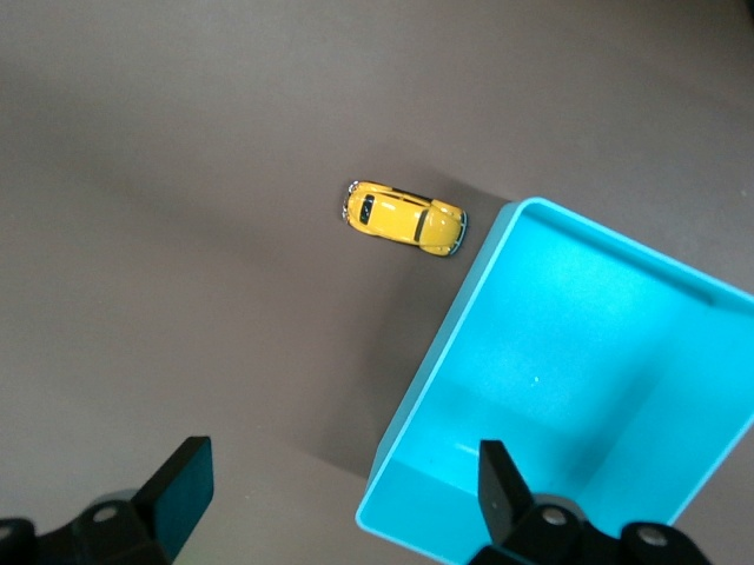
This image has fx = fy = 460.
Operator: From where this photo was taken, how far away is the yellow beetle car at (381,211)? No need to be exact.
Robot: Maybe 40 centimetres.
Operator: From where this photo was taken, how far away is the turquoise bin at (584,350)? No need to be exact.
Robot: Maybe 44 centimetres.
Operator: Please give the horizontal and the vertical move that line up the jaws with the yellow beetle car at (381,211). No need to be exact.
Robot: Needs 1 centimetre right and 10 centimetres up to point at the yellow beetle car at (381,211).
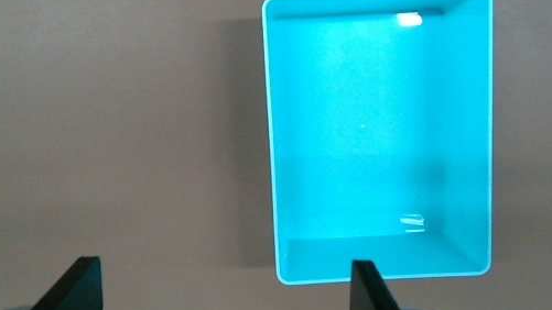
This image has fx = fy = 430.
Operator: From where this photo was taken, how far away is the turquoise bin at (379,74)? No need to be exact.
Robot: Maybe 54 centimetres.
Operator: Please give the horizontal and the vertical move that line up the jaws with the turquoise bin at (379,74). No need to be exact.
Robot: Needs 17 centimetres right and 7 centimetres up to point at the turquoise bin at (379,74).
